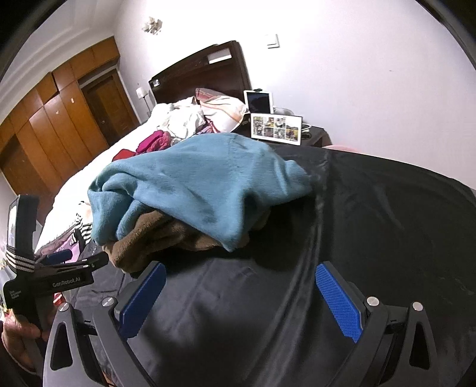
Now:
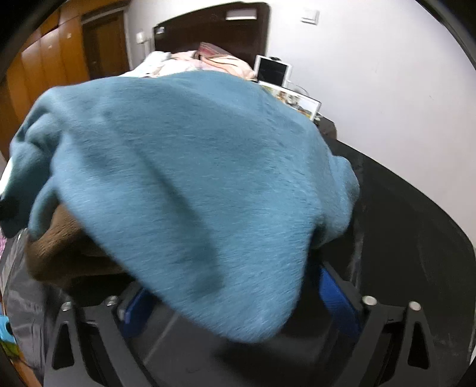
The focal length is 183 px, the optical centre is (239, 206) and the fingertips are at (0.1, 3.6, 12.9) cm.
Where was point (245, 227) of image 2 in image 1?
[224, 202]
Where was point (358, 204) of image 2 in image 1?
[319, 186]
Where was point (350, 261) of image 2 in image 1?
[313, 218]
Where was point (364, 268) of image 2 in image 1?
[325, 221]
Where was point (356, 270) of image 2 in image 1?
[318, 222]
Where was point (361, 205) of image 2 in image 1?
[322, 186]
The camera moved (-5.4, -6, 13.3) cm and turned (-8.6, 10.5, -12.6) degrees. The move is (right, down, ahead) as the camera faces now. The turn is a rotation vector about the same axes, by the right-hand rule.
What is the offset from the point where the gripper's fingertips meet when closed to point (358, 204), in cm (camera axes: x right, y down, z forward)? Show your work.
In image 1: (319, 186)
Lens distortion: too large to triangulate
Depth ≈ 20.3 cm
Right of the camera ≈ 15.6 cm
Down from the camera ≈ -0.1 cm
From the fingertips = (right, down, depth) − fingertips = (15.6, -0.1, 20.3) − (0.1, 3.6, 12.9) = (15.5, -3.7, 7.4) cm
Is that point where the fingertips would close? no
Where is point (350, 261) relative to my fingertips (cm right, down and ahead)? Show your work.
In image 1: (313, 218)
Lens distortion: too large to triangulate
Depth ≈ 16.0 cm
Right of the camera ≈ 11.6 cm
Down from the camera ≈ 5.8 cm
From the fingertips = (right, down, depth) − fingertips = (11.6, 5.8, 16.0) − (0.1, 3.6, 12.9) = (11.5, 2.2, 3.1) cm
Is that point where the fingertips would close? no
